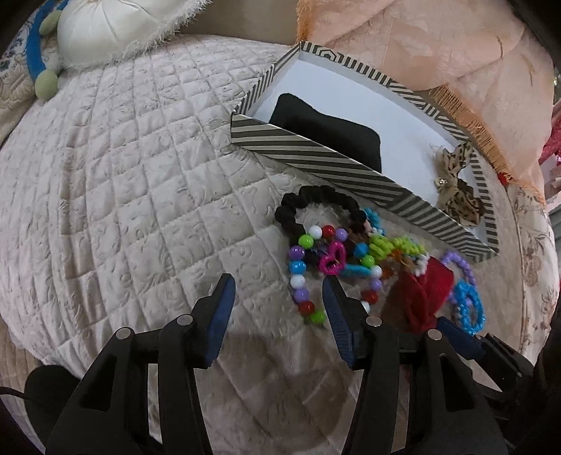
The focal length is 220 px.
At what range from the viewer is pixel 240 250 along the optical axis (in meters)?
0.141

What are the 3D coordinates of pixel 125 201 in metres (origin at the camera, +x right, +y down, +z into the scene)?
(-0.118, -0.022, 0.137)

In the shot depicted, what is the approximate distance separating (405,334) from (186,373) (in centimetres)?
8.3

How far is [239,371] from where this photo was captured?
11.0 cm

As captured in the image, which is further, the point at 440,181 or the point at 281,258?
the point at 440,181

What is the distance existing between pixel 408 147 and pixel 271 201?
202 millimetres

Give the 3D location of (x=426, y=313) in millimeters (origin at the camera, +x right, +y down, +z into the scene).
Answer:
(109, 62, 122)

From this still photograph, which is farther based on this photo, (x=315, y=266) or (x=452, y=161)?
(x=452, y=161)

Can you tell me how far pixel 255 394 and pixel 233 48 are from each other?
0.436m

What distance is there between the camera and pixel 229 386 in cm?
10.6

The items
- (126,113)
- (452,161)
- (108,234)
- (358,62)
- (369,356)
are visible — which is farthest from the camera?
(358,62)

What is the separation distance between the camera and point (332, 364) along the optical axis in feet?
0.400

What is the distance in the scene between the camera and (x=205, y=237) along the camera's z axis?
14.0cm

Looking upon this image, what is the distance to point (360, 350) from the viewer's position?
6.6 centimetres

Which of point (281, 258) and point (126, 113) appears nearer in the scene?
point (281, 258)

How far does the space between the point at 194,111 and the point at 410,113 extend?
12.68 inches

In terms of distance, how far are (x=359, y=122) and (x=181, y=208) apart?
0.696ft

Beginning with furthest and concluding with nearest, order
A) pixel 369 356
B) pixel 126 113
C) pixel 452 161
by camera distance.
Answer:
pixel 452 161 > pixel 126 113 > pixel 369 356

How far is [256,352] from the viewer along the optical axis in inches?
4.61

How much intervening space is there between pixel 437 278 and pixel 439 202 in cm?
11.1

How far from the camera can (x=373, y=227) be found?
15.8 cm

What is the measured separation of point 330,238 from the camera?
0.459ft

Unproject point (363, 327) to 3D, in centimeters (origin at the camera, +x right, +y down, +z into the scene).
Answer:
(3.4, 3.9, 7.4)
